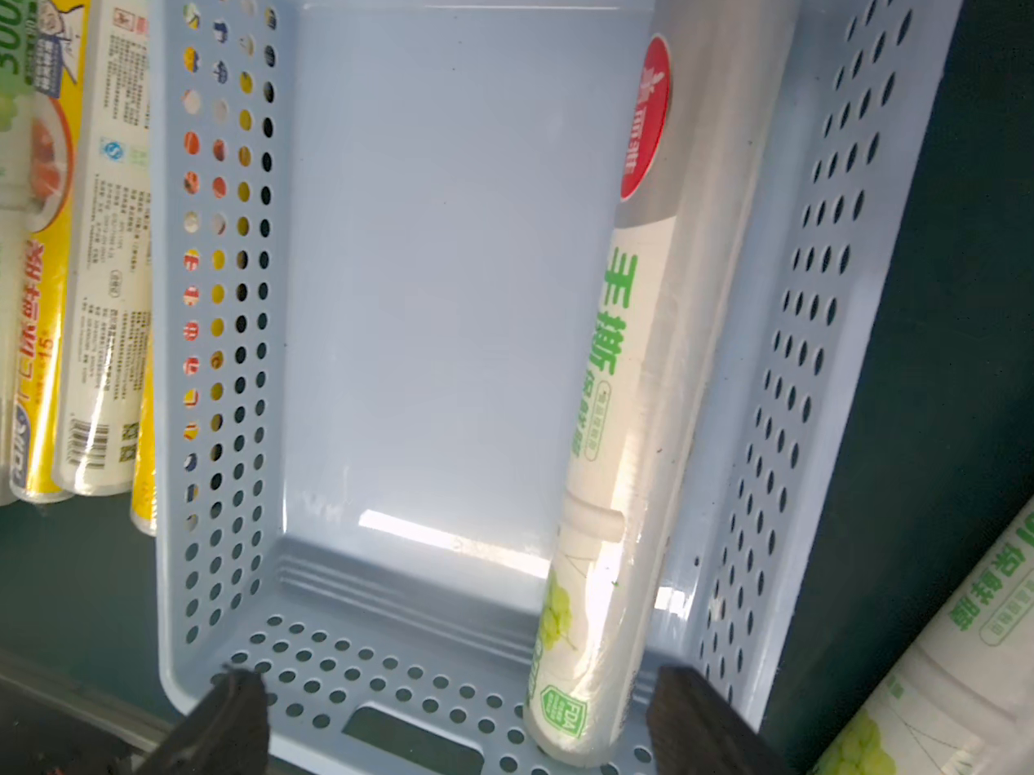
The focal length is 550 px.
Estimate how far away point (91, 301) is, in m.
0.285
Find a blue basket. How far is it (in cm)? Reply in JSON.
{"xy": [401, 207], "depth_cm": 26.7}
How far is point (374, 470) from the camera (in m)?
0.299
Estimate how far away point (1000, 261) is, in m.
0.203
